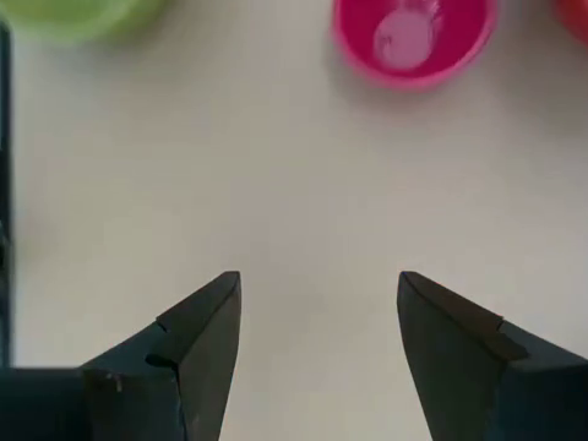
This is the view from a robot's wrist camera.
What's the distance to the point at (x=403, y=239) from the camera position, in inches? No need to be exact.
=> About 14in.
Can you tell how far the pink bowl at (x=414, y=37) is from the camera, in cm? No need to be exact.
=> About 36cm.
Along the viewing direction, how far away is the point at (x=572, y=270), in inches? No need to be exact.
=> About 14in.
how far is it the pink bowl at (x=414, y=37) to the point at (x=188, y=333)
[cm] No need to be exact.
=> About 37cm.
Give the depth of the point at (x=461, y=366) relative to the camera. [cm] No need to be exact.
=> About 7cm.
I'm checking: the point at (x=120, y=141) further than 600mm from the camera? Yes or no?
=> No.
